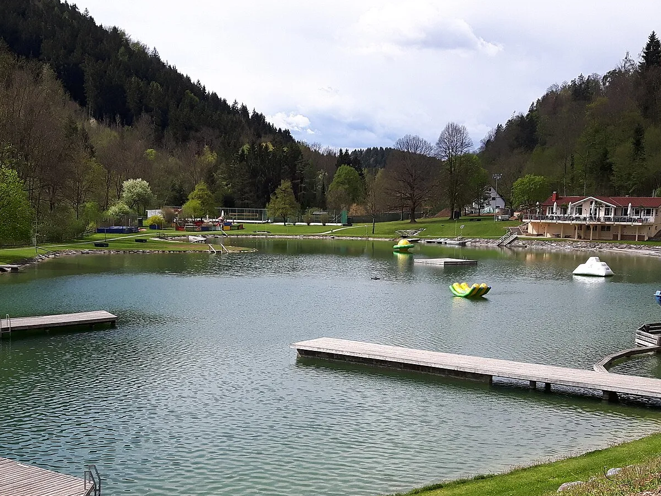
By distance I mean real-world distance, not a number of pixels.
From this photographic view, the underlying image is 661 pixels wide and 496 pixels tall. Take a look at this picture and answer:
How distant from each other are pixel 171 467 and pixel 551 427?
13.0 metres

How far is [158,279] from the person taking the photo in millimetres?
66782

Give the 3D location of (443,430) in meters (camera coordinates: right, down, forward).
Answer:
(3.78, 6.13, 24.44)

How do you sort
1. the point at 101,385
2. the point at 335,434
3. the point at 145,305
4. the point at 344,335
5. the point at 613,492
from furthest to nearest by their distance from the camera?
the point at 145,305
the point at 344,335
the point at 101,385
the point at 335,434
the point at 613,492

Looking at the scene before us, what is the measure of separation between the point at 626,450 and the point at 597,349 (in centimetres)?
1785

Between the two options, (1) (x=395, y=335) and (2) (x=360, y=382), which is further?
(1) (x=395, y=335)

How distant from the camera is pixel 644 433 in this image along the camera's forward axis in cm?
2417

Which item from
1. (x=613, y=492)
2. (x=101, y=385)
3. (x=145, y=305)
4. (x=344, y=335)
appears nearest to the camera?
(x=613, y=492)

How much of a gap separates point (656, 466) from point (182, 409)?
54.6 ft

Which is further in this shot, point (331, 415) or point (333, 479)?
point (331, 415)

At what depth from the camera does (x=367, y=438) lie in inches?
917

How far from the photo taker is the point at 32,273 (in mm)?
68402

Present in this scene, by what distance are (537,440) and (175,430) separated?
11722 millimetres

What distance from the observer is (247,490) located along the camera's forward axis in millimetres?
18622

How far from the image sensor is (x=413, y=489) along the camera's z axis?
18.7 m

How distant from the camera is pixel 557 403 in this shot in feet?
92.9

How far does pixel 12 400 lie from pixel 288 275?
45935 mm

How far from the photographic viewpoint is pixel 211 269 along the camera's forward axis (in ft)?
250

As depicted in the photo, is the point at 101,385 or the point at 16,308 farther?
the point at 16,308

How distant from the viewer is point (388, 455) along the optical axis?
21.7 m

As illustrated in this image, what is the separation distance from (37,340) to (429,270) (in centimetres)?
4785

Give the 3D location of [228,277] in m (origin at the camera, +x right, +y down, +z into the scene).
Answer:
(-9.71, 2.84, 69.20)

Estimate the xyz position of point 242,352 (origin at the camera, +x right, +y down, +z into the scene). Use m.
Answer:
(-4.41, 5.25, 36.16)
